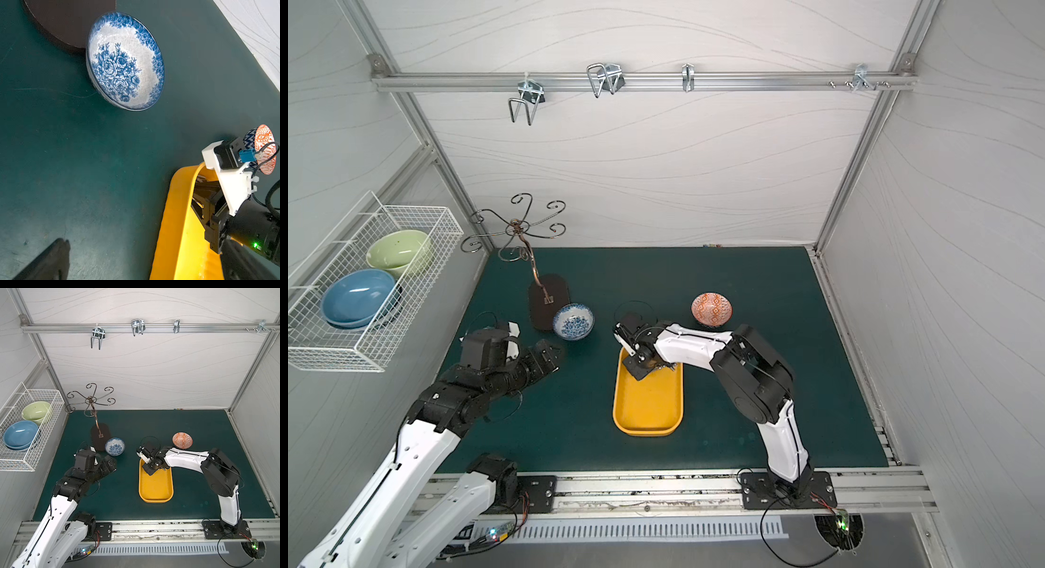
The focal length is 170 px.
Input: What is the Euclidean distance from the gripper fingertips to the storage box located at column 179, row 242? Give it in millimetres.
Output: 163mm.
